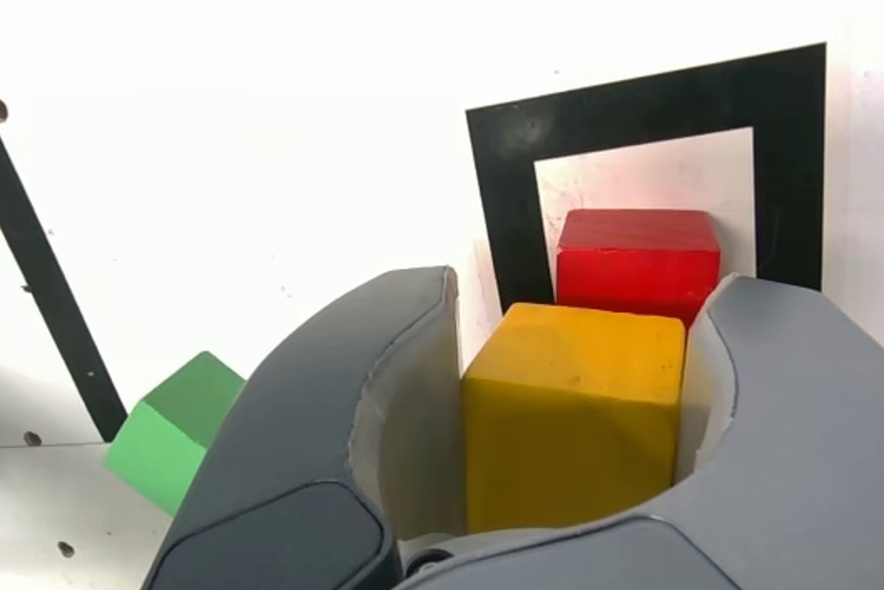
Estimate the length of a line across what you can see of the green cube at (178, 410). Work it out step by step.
True span ≈ 5.6 cm
Edges: (137, 491), (208, 353)
Span in the image = sqrt((208 - 137)^2 + (491 - 353)^2) = 155 px
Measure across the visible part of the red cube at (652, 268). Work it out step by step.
True span ≈ 4.0 cm
Edges: (555, 268), (721, 268)
Span in the image = 721 - 555 = 166 px
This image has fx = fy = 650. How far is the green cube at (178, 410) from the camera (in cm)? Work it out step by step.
Distance = focal length * true span / span in the image = 650 * 5.6 / 155 = 23.5 cm
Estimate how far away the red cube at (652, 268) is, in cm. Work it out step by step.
Distance = focal length * true span / span in the image = 650 * 4.0 / 166 = 15.7 cm
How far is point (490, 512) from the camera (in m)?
0.13
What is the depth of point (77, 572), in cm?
33.5
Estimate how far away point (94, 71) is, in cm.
21.6
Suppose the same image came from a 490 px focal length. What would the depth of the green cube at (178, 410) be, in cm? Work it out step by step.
Distance = focal length * true span / span in the image = 490 * 5.6 / 155 = 17.7 cm
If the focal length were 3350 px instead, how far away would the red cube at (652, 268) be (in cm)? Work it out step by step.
Distance = focal length * true span / span in the image = 3350 * 4.0 / 166 = 80.7 cm
